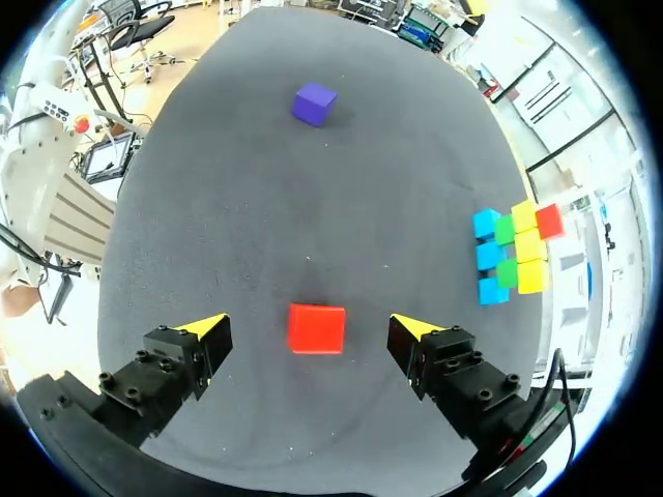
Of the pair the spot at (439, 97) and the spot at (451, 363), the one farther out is the spot at (439, 97).
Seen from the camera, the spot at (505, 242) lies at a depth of 17.4 cm.
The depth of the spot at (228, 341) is 9.9 cm.
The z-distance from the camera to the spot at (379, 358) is 15.4 cm.
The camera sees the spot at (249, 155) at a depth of 16.9 cm.
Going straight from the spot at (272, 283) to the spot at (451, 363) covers 12.2 cm.
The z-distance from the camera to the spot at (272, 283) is 15.0 cm.
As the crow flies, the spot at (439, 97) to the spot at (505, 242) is 28.5 cm.
